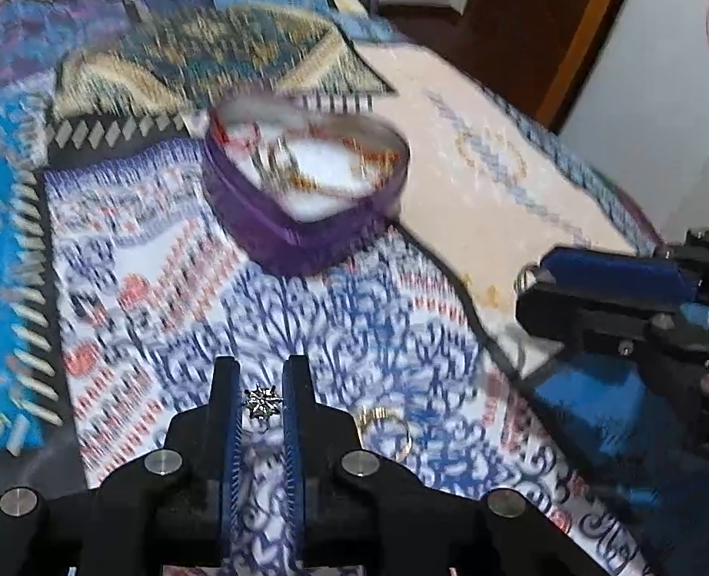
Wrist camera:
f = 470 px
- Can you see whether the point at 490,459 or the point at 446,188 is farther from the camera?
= point at 446,188
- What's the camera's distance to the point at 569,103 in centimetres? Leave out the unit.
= 116.5
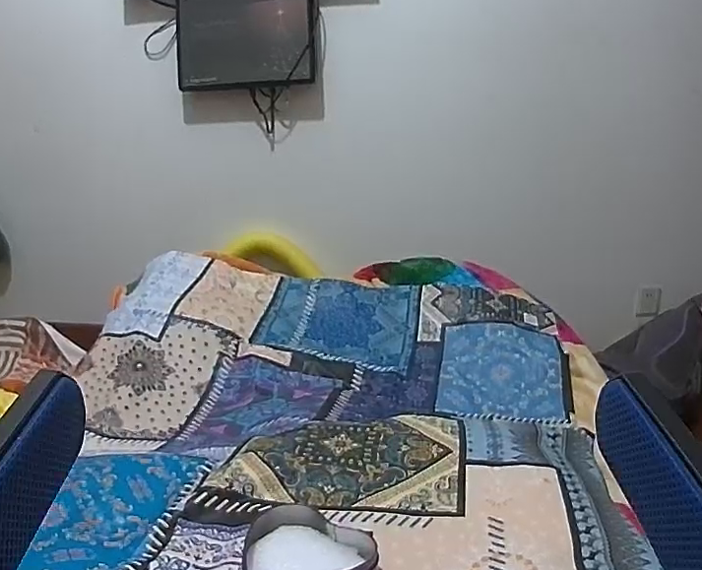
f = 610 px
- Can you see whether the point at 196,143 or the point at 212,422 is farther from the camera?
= point at 196,143
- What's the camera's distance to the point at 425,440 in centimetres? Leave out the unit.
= 59.7
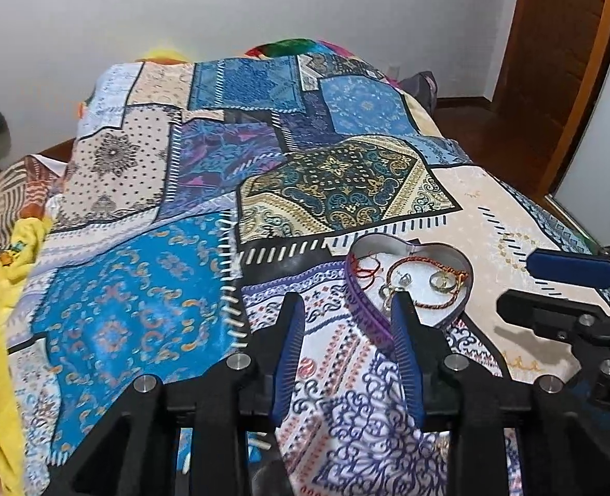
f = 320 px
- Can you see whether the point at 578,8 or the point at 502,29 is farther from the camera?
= point at 502,29
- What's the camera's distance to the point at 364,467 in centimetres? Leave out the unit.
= 16.5
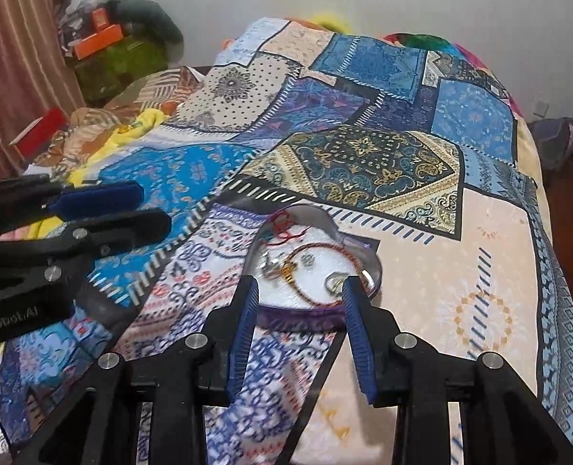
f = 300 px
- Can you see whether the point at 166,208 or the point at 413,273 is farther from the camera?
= point at 166,208
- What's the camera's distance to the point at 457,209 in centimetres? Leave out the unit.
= 26.2
